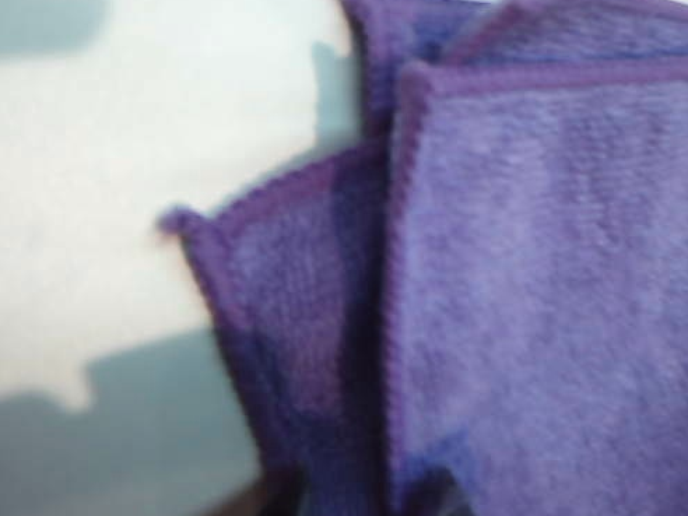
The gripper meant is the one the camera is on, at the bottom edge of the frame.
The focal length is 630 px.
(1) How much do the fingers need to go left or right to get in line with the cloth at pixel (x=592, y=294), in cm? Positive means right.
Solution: 4.3
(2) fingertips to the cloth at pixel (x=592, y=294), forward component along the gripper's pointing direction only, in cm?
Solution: 5.0
